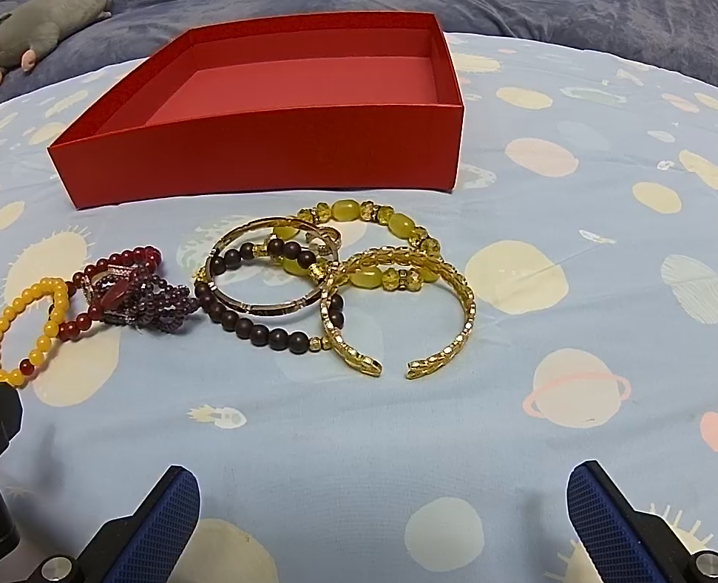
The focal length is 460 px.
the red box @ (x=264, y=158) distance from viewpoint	23.3 cm.
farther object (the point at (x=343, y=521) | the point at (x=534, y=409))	The point at (x=534, y=409).
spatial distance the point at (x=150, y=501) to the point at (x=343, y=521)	6.4 cm.
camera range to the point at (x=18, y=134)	39.2 cm.
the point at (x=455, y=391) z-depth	15.8 cm.
